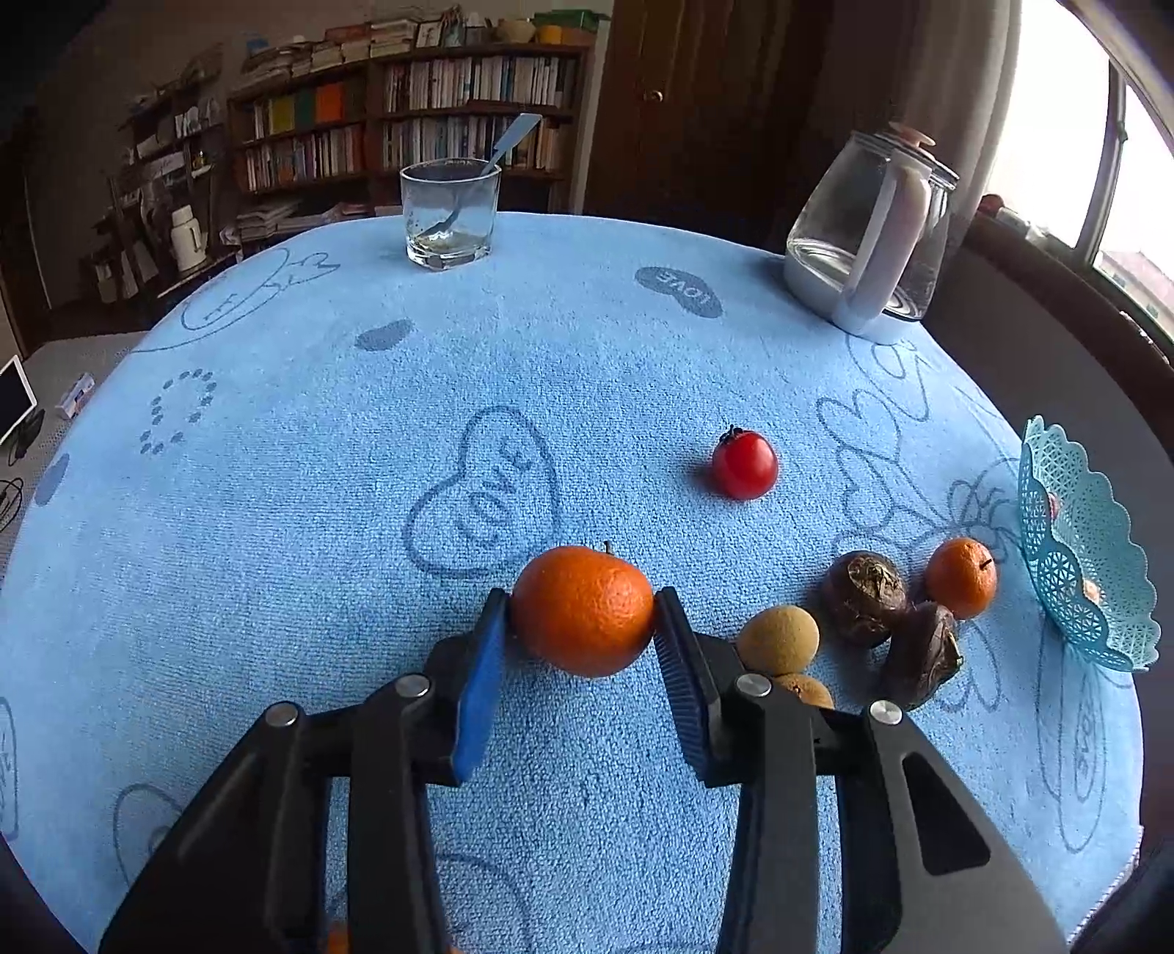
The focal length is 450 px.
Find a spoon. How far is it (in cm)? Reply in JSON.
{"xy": [450, 212], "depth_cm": 26.8}
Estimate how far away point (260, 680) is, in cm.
10.8
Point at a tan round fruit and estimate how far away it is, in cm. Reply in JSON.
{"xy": [777, 638], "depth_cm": 12.7}
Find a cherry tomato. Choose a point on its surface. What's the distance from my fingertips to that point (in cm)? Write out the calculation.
Where the fingertips would meet: pixel (581, 601), depth ≈ 13.1 cm
Cherry tomato: pixel (745, 463), depth ≈ 17.6 cm
Ahead = object depth − fingertip depth = 17.6 − 13.1 = 4.5 cm
Right of the fingertips ≈ 6.7 cm
Down from the fingertips ≈ -4.3 cm
Total distance = √(ahead² + right² + down²) = √(4.5² + 6.7² + (-4.3)²) = 9.1 cm
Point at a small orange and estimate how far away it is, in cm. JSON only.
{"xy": [962, 576], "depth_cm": 14.3}
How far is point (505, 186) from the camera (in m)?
1.492
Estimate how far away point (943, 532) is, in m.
0.189
